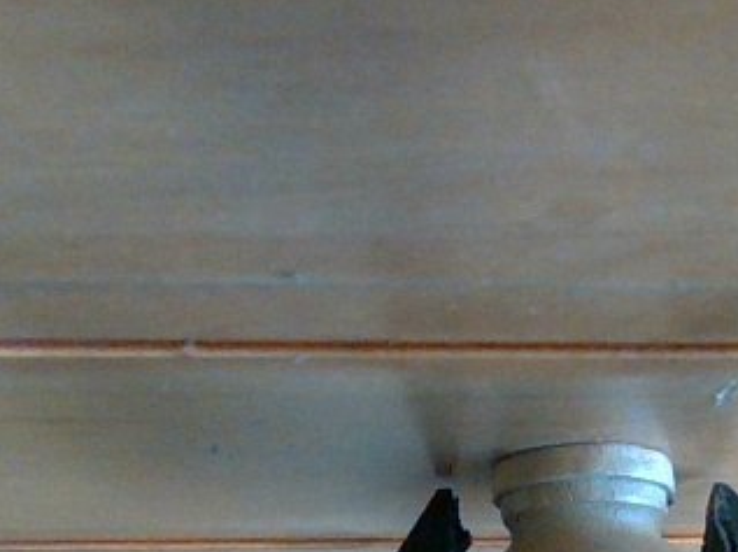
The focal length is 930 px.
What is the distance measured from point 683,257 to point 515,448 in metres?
0.036

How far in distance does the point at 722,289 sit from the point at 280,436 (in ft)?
0.142

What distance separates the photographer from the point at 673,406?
0.252 ft

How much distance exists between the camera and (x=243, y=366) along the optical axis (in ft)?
0.233

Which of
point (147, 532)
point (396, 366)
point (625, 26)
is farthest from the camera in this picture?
point (147, 532)

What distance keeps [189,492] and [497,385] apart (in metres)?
0.042

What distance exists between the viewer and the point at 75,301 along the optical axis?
0.065 m

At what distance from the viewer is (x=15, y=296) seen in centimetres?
6.5

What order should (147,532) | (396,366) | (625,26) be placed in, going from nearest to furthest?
(625,26), (396,366), (147,532)

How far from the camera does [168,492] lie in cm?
10.1

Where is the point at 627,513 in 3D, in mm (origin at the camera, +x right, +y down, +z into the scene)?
(24, 22, 83)

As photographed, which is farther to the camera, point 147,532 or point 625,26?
point 147,532

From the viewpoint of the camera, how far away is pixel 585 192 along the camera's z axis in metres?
0.053

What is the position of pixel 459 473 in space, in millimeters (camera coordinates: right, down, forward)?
(9, 20, 95)

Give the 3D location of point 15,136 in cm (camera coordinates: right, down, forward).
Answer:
(-1.8, -0.7, 5.1)

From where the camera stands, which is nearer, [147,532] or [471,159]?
[471,159]

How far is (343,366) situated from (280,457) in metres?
0.023

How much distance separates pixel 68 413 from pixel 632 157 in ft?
0.169

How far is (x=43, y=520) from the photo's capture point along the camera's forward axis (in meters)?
0.114

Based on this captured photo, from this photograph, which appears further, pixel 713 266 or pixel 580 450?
pixel 580 450

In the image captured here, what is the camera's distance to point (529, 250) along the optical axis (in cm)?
5.8

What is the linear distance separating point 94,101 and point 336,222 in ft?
0.051

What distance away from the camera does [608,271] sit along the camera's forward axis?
2.33 inches
